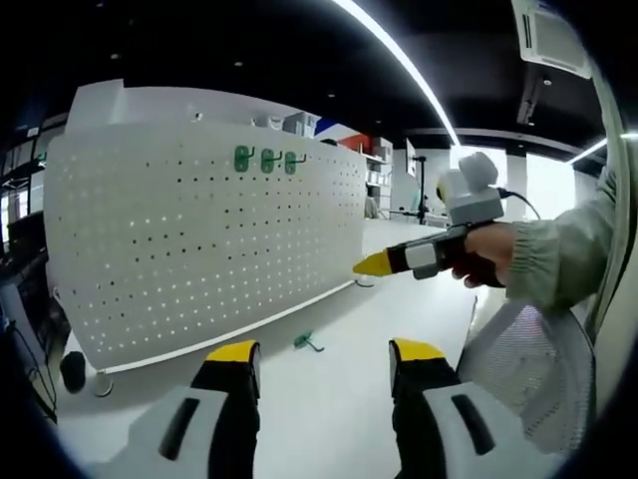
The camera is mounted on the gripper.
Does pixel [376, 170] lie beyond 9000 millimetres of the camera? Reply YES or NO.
NO

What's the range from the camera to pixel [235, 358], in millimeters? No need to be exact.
79

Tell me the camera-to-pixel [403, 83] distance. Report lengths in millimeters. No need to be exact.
2437

